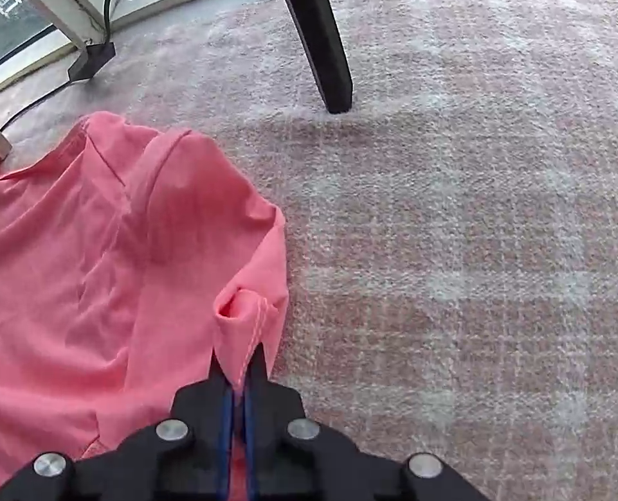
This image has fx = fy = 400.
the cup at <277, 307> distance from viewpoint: not in the image
lens-to-nubbly pink-and-white checked cloth at <527, 238> distance: 5 inches
